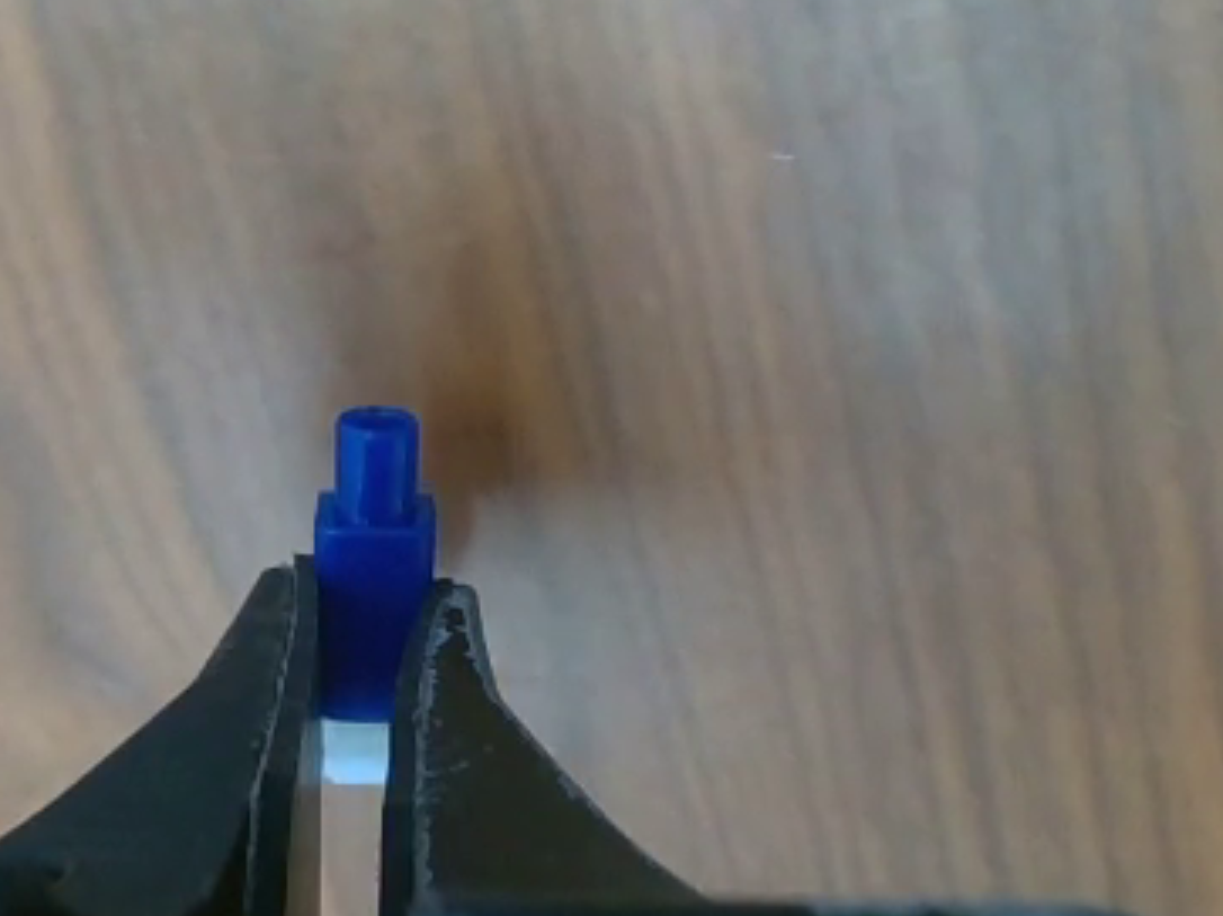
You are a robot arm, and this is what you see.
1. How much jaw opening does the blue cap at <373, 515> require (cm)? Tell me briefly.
For the blue cap at <373, 515>, the width is 1.2 cm.
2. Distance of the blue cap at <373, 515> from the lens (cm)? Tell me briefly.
In camera coordinates, the blue cap at <373, 515> has a depth of 13.4 cm.
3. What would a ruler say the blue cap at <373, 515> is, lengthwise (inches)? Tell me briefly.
Judging from the image, the blue cap at <373, 515> is about 1.3 in long.
